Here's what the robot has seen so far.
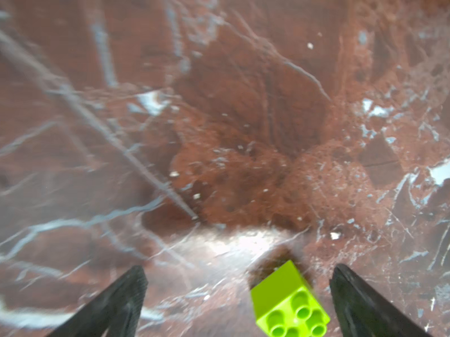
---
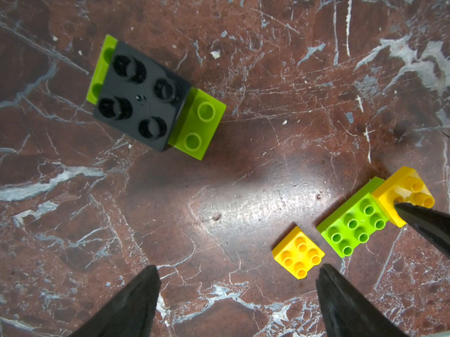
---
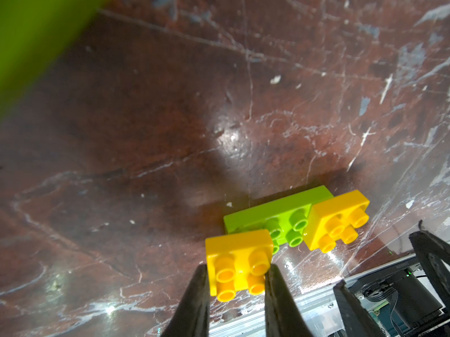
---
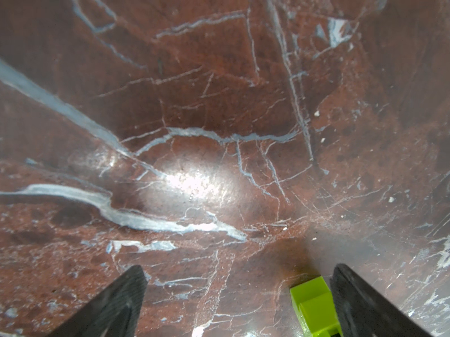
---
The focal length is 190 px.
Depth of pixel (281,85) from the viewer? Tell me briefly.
Roughly 8.6 cm from the viewpoint.
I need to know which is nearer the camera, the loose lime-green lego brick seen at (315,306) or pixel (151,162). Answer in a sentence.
Pixel (151,162) is closer.
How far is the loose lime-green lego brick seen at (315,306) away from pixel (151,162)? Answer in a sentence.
That's roughly 16.4 cm.
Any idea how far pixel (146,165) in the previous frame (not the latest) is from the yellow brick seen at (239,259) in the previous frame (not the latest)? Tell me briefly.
Around 5.5 cm.
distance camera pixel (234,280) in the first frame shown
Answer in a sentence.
The camera is 11.6 cm from pixel (234,280) in the first frame shown.
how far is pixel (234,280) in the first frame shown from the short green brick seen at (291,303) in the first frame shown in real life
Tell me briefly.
About 3.4 cm.
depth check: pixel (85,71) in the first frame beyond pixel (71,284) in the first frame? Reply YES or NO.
NO
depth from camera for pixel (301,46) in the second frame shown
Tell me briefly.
Close to 12.8 cm.
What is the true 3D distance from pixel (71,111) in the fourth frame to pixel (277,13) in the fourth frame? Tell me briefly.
Around 8.8 cm, point to point.
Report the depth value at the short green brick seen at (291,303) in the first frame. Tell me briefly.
Somewhere near 9.9 cm.
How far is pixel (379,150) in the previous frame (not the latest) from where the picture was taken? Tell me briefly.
Roughly 10.8 cm.
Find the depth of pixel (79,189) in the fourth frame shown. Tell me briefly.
Close to 9.4 cm.
